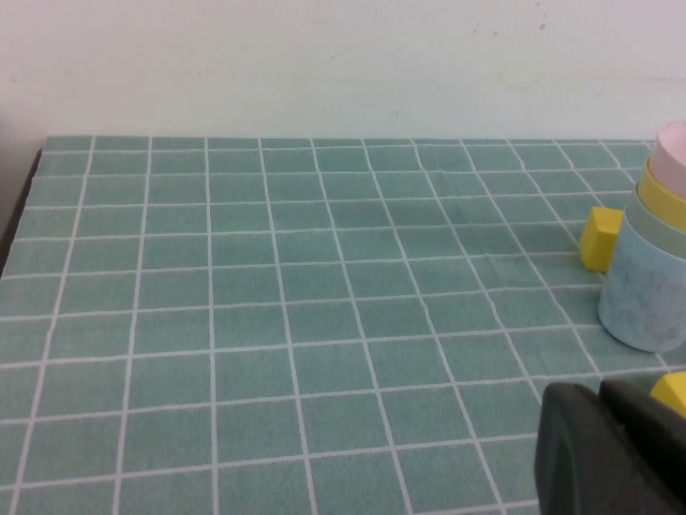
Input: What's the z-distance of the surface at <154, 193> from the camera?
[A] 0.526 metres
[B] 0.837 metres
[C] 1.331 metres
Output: A
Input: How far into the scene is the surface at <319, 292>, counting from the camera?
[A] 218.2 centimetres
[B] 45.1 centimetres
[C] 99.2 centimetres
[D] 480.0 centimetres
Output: B
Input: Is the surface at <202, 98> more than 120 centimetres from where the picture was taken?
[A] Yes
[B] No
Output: B
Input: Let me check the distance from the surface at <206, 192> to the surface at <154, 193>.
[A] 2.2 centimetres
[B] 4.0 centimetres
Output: B
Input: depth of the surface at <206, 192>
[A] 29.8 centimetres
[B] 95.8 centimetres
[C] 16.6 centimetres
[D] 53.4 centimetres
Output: D
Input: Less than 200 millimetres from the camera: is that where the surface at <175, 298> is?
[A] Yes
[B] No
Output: B
